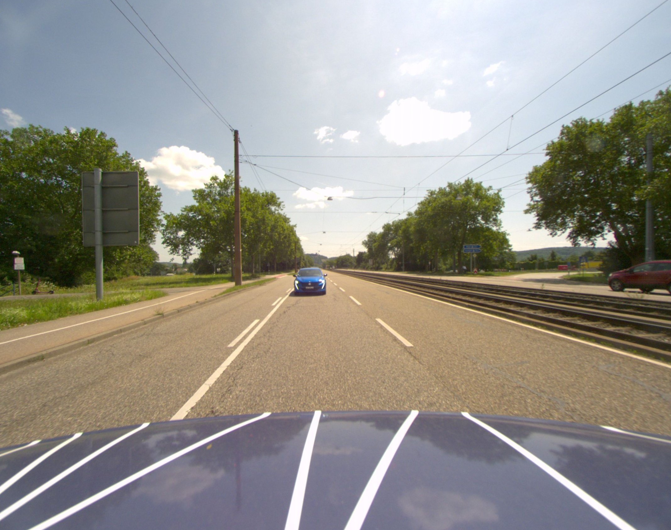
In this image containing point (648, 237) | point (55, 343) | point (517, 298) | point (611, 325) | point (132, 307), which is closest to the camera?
point (55, 343)

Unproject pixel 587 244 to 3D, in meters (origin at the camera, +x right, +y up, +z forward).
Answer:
(28.08, 2.28, 34.06)

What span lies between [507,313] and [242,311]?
9.83 meters

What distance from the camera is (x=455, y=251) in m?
51.5

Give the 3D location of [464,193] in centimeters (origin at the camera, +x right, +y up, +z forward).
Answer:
(2098, 1164, 4877)

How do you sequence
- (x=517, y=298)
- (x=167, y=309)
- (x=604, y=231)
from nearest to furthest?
1. (x=167, y=309)
2. (x=517, y=298)
3. (x=604, y=231)

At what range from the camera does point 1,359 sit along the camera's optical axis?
489 centimetres

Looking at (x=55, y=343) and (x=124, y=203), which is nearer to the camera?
(x=55, y=343)

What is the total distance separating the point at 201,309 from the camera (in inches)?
445

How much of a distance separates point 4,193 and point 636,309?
128ft

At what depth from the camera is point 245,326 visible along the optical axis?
7.94 meters

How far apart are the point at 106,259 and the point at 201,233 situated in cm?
884

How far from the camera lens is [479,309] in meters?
11.1

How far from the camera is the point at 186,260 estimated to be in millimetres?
34230

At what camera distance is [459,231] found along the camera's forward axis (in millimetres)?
51504

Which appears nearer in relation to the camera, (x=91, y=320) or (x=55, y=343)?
(x=55, y=343)

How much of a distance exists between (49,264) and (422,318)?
31.8 m

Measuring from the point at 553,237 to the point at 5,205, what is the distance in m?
59.0

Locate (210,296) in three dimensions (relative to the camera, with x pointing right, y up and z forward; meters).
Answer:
(-6.86, -1.73, 15.13)

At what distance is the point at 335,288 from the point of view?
2117 cm

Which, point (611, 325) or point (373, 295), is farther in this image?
point (373, 295)

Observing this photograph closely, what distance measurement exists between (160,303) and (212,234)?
18.6 metres

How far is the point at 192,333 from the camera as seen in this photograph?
7214mm
